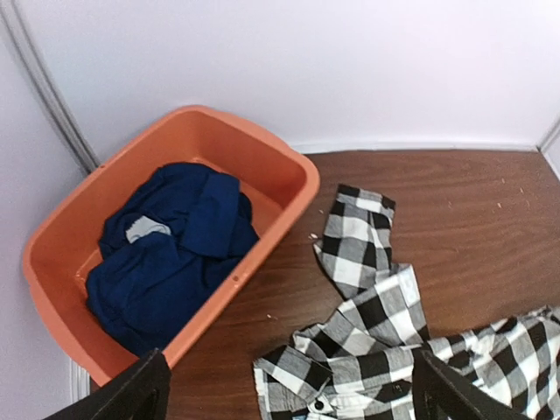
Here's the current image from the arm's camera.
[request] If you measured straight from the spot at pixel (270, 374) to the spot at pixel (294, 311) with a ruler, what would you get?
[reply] The real-world distance between the spot at pixel (270, 374) and the spot at pixel (294, 311) is approximately 3.8 in.
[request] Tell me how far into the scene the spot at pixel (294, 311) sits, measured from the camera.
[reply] The range from the camera to the spot at pixel (294, 311) is 15.5 in.
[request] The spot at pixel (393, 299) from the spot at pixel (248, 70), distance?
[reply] The direct distance between the spot at pixel (393, 299) and the spot at pixel (248, 70) works out to 15.8 in.
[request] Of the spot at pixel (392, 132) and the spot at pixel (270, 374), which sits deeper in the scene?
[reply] Measured from the camera, the farther of the spot at pixel (392, 132) and the spot at pixel (270, 374) is the spot at pixel (392, 132).
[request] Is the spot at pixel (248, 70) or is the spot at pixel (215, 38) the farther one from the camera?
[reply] Between the spot at pixel (248, 70) and the spot at pixel (215, 38), the greater distance from the camera belongs to the spot at pixel (248, 70).
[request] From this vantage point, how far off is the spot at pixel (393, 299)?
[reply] The z-distance from the camera to the spot at pixel (393, 299) is 14.9 in.
